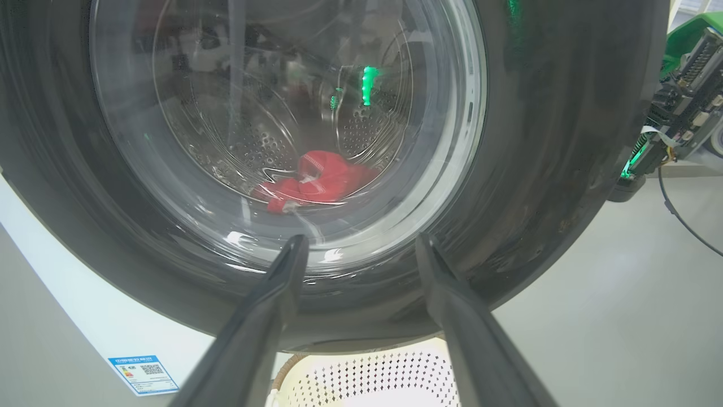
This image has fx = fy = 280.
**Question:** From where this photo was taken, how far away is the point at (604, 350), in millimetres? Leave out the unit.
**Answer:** 509

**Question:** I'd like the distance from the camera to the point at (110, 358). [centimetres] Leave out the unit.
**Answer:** 34.8

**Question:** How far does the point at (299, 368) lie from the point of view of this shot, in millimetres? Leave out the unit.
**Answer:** 370

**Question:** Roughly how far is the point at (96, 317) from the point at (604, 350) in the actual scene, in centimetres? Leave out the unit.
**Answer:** 80.6

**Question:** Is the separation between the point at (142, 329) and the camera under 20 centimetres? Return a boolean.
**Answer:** false

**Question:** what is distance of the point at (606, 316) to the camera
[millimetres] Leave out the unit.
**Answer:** 572

